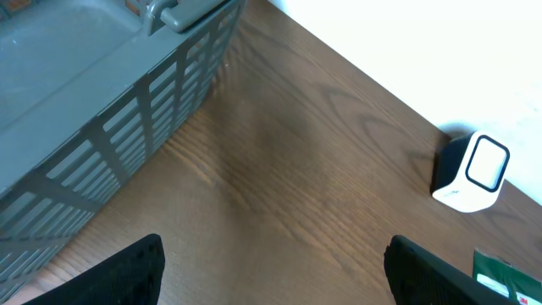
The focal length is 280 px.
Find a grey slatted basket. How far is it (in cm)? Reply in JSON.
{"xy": [102, 110], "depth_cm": 10.9}
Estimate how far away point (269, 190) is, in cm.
40.1
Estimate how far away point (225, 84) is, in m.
0.436
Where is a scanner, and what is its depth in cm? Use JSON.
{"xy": [472, 172], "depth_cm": 45.0}
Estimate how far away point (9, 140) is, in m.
0.092
